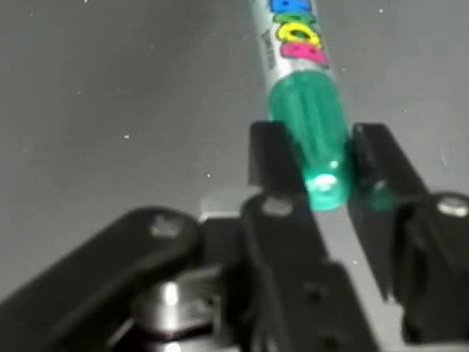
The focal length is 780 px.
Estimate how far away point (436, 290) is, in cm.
11.6
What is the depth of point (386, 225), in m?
0.141
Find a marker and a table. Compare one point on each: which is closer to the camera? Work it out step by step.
Marker: pixel (294, 20), depth ≈ 20.0 cm
Table: pixel (9, 51), depth ≈ 36.7 cm
Depths: 20.0 < 36.7
Answer: marker
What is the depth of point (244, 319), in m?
0.123
